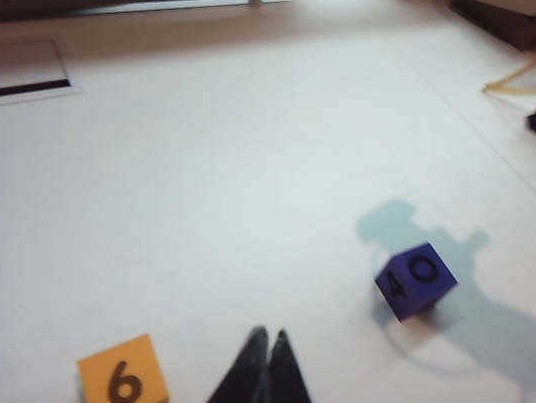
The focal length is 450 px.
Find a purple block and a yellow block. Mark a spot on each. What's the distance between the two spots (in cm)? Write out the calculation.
Purple block: at (417, 276), depth ≈ 44.5 cm
Yellow block: at (122, 376), depth ≈ 32.1 cm
Gap across the image ≈ 23.7 cm
Depth gap = 44.5 - 32.1 = 12.4 cm
Distance = √(gap across the image² + depth gap²) = √(23.7² + 12.4²) = 26.7 cm
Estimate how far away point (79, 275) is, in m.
0.412
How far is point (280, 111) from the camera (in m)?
0.631
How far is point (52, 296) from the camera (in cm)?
39.4
